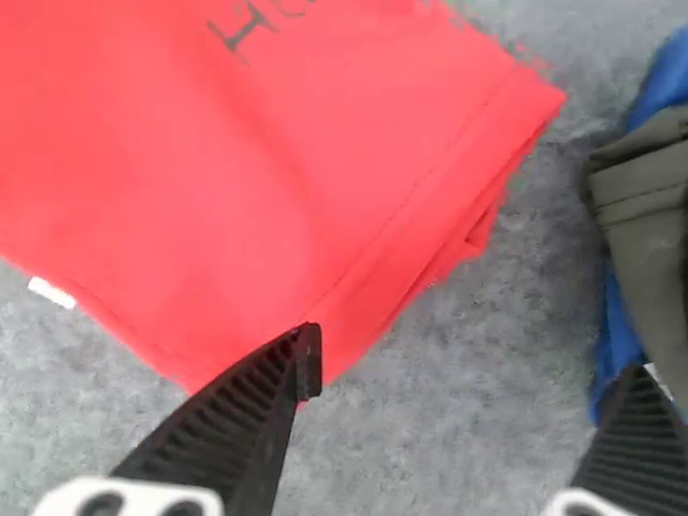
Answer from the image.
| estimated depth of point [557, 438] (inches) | 8 |
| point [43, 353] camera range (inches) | 7 |
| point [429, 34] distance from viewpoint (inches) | 7 |
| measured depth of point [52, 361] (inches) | 7 |
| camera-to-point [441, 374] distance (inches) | 8 |
